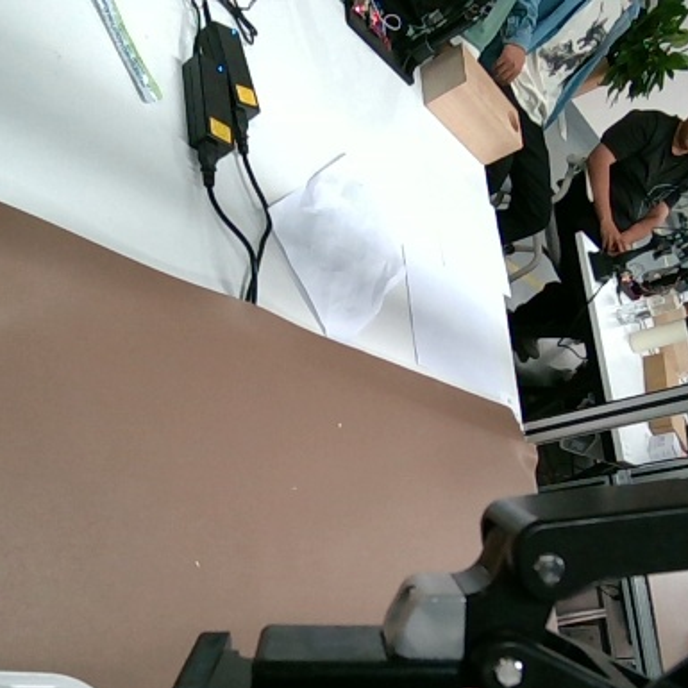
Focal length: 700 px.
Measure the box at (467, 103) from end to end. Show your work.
Actual size ~ 24.9 cm
Edge pixels: (433, 60), (507, 152)
Size in pixels = sqrt((507 - 433)**2 + (152 - 60)**2) = 118 px
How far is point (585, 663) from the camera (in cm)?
12.9
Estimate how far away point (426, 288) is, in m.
1.140
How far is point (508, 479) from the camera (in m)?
1.211
